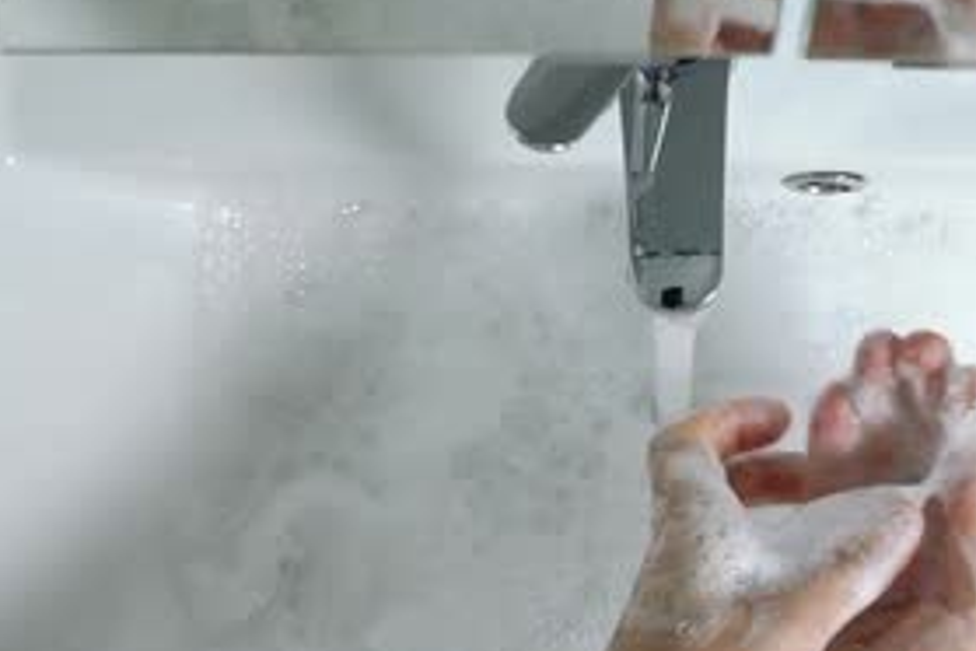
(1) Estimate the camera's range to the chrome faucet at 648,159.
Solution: I'd say 76.5 cm.
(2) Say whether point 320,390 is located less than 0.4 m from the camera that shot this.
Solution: no
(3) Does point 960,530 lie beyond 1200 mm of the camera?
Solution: no
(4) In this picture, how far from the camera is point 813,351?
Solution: Close to 86.3 cm.
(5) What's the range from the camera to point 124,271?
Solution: Somewhere near 83.1 cm.
